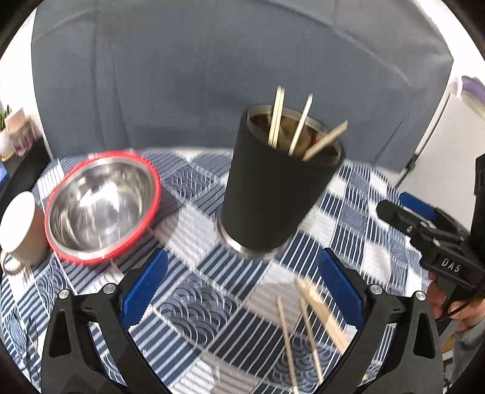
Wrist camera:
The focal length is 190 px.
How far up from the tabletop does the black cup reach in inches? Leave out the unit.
6.2
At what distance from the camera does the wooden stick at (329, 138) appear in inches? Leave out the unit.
7.0
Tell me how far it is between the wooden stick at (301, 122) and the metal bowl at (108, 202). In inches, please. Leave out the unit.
11.1
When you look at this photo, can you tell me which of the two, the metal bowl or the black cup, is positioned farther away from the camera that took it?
metal bowl
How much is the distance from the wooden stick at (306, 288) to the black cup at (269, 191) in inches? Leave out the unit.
6.2
